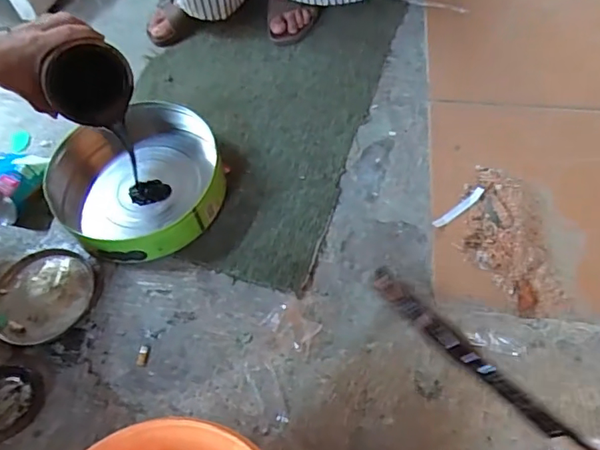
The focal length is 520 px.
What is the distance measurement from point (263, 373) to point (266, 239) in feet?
0.650

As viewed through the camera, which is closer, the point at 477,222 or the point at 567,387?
the point at 567,387

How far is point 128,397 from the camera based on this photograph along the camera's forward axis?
69.3cm

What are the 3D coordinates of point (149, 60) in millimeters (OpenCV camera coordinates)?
(-293, -322, 1025)

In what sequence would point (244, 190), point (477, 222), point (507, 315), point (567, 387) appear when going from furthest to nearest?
point (244, 190) > point (477, 222) > point (507, 315) > point (567, 387)

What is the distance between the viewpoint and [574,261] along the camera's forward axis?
73.3 centimetres

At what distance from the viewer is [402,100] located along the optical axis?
35.97 inches

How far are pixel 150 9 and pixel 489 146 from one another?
2.476 ft

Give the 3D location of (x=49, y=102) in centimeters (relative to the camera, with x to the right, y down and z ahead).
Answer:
(-31.8, -15.5, 67.2)

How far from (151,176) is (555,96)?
2.297 ft

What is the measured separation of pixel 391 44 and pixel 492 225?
16.77 inches

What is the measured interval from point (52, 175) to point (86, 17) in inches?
18.38

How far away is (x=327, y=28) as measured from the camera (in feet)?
3.302

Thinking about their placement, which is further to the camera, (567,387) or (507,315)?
(507,315)

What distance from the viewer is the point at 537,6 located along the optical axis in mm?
997

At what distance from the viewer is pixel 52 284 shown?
2.582ft

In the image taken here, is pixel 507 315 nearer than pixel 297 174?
Yes

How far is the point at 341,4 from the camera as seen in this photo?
1.021m

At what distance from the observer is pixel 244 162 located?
873 mm

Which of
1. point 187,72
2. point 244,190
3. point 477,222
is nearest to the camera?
point 477,222

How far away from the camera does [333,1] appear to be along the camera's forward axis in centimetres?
101.1

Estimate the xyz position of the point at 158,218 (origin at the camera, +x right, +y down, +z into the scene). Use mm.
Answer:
(-222, -10, 830)

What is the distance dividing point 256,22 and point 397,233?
0.531 m
